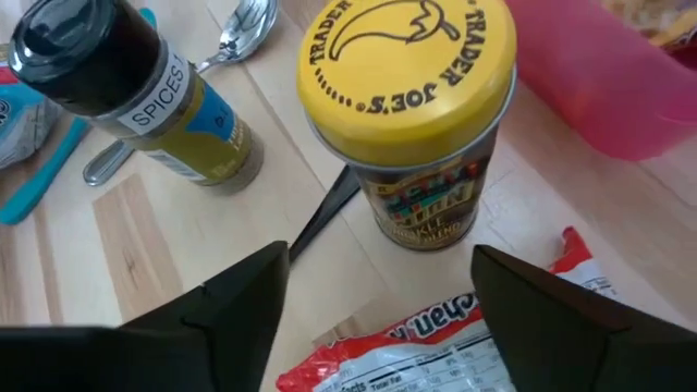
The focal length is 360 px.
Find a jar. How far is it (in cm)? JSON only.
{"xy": [419, 130], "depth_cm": 6.7}
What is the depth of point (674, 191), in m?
0.147
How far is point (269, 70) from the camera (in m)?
0.228
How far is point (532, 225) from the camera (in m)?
0.156
